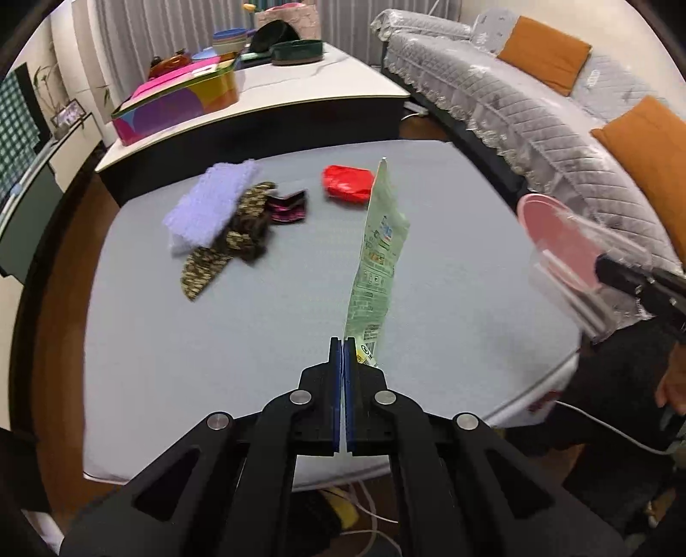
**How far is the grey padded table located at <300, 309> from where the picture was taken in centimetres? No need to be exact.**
27 cm.

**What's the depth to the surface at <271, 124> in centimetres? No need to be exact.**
36 cm.

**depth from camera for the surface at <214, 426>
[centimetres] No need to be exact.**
6 cm.

